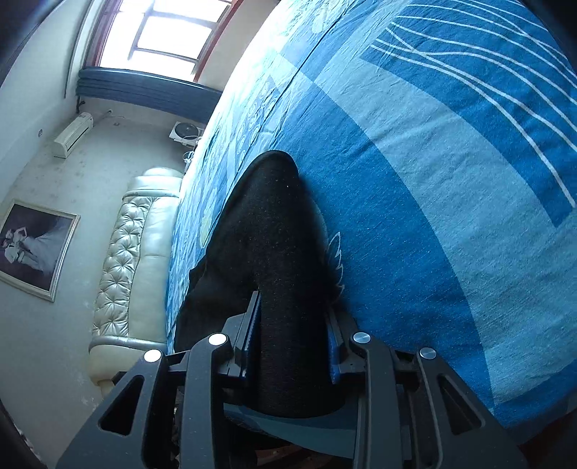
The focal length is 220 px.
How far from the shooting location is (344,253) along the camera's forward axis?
0.107 meters

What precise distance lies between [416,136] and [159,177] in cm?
213.8

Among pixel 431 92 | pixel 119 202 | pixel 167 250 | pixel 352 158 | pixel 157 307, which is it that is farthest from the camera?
pixel 119 202

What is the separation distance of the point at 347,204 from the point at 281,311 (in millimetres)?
62

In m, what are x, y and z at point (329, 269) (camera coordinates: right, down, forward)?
(0.020, 0.014, 0.114)

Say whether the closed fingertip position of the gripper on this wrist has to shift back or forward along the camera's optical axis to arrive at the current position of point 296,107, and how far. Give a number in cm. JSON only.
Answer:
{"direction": "forward", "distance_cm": 5.3}

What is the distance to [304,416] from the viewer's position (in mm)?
70

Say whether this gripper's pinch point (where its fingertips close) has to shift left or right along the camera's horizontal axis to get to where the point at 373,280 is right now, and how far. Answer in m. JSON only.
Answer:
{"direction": "right", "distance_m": 0.034}

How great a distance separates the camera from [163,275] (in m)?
1.286

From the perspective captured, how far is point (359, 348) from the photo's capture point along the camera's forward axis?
0.231 ft

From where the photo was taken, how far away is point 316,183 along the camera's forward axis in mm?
137

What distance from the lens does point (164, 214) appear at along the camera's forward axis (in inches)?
60.57

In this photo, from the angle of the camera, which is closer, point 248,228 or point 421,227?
point 421,227

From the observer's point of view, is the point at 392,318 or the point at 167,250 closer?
the point at 392,318

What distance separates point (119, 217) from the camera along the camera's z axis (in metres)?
1.423

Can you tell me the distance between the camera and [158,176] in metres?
1.713

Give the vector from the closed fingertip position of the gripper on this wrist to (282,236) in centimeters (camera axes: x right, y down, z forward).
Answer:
(-0.6, -3.9, -2.0)

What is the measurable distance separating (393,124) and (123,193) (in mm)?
2408

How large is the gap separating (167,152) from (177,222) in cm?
152.3

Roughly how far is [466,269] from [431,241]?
18mm

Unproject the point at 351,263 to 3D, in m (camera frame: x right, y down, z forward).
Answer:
(0.028, 0.010, 0.102)

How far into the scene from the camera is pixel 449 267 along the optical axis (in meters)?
0.061

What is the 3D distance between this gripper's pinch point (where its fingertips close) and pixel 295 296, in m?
0.038

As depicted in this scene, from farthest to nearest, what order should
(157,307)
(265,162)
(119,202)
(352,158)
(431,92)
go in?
(119,202), (157,307), (265,162), (352,158), (431,92)

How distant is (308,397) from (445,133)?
0.394 feet

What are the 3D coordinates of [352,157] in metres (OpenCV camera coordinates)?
(0.033, -0.046, 0.111)

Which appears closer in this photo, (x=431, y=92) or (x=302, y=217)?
(x=431, y=92)
